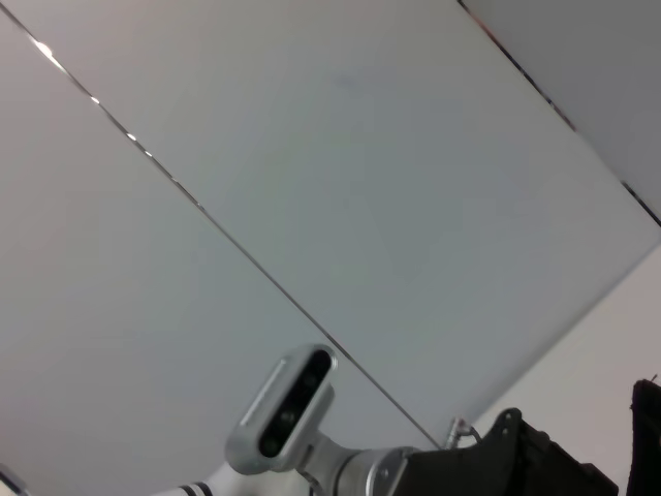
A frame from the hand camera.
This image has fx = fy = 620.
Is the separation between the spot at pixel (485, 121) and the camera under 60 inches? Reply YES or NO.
YES
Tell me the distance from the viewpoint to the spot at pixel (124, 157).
roughly 29.7 inches
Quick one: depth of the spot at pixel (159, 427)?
roughly 30.7 inches
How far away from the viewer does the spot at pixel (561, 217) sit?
roughly 32.0 inches
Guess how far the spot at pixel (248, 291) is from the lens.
roughly 30.5 inches
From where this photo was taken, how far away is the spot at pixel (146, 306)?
roughly 30.1 inches
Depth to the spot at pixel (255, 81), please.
roughly 30.1 inches
